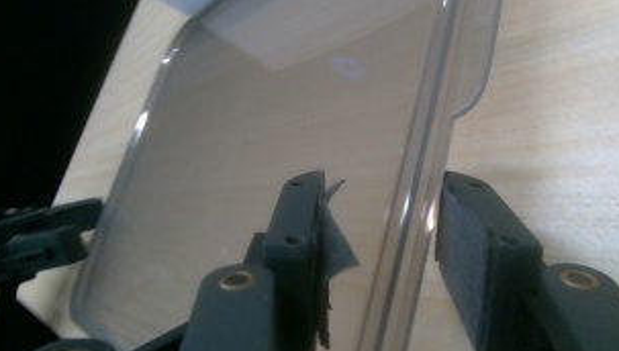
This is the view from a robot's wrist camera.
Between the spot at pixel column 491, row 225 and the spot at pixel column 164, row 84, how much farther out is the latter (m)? Approx. 0.296 m.
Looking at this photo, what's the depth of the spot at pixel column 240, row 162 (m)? Approx. 0.227 m.
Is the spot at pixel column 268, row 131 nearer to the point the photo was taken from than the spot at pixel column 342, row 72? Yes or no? No.
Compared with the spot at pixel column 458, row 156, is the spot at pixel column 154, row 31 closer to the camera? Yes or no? No.
